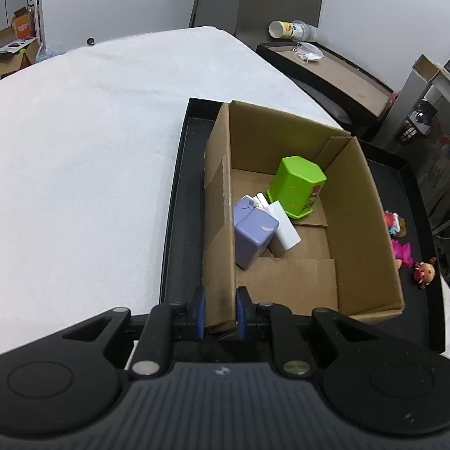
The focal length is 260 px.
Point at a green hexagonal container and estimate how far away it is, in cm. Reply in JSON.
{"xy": [297, 187], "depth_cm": 25.4}
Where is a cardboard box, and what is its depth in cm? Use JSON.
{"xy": [366, 221], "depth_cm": 22.3}
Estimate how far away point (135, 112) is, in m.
0.338
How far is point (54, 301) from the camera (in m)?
0.206
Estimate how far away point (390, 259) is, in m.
0.188
